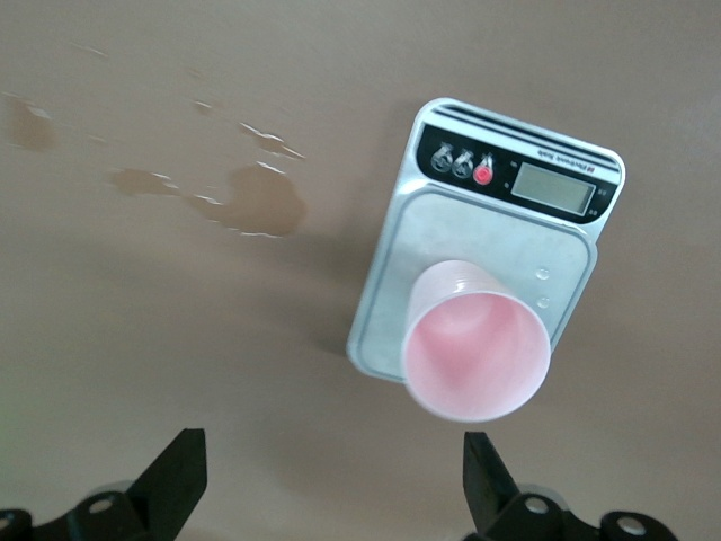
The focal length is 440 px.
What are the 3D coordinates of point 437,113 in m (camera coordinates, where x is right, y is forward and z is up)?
(0.046, 0.274, 0.102)

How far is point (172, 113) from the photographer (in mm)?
294

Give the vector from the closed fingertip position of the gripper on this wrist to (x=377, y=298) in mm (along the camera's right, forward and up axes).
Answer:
(20, 139, 47)

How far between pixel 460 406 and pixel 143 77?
290mm

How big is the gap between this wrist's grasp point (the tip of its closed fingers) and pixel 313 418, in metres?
0.228

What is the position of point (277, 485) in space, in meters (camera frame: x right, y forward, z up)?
(-0.081, 0.407, -0.197)

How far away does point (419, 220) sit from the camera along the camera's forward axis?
284mm

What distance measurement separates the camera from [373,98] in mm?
289

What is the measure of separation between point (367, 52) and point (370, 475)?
1.149ft

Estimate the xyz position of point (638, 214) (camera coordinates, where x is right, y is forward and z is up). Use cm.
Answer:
(19.9, 31.5, 4.4)

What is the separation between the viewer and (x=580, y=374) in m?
0.363

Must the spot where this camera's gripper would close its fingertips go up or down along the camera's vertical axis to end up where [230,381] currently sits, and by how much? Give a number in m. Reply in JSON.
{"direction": "down", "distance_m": 0.027}

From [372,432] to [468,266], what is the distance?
18.7 cm

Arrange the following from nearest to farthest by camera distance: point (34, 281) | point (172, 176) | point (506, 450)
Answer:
point (172, 176), point (34, 281), point (506, 450)

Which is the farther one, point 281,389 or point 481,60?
point 281,389

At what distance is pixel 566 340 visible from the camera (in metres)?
0.352

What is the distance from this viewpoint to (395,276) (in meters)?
0.297

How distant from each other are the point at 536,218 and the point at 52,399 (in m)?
0.420

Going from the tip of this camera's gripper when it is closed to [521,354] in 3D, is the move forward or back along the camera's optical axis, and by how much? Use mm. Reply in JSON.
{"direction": "forward", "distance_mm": 91}

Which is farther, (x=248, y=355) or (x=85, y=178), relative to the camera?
(x=248, y=355)

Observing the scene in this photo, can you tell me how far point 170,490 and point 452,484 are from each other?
34.1cm

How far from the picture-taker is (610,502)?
41.2cm

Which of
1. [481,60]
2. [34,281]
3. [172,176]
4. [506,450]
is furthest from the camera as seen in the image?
[506,450]

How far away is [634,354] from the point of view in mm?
355

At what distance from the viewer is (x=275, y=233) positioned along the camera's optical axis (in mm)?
323

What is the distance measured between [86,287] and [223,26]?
0.724 feet
